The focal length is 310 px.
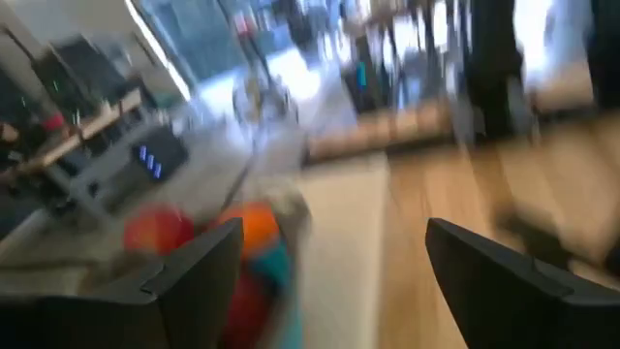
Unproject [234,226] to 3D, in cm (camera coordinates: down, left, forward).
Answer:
(1.5, 2.4, 9.6)

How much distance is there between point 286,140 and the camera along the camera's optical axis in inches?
117.21

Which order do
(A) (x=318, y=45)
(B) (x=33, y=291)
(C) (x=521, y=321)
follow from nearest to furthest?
(C) (x=521, y=321) → (B) (x=33, y=291) → (A) (x=318, y=45)

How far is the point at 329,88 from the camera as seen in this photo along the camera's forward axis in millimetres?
3495

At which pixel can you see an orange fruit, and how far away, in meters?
[254,231], 0.221 meters

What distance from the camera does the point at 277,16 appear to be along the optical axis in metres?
3.774

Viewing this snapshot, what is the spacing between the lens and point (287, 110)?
321.1 cm

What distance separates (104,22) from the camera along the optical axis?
12.019 feet

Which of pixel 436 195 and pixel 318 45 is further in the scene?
pixel 318 45

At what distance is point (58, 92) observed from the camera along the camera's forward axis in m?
3.078

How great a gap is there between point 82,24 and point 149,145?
1693mm

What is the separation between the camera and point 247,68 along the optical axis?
4.262m

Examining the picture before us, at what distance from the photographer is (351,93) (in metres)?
2.454

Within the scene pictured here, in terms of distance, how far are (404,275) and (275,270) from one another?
25.7 cm

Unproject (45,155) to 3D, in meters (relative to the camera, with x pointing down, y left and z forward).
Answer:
(-0.195, 2.359, 2.743)

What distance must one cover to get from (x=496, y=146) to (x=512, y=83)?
0.343ft

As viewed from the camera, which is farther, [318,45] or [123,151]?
[318,45]

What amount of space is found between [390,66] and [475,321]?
2.664 m

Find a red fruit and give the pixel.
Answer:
[158,231]
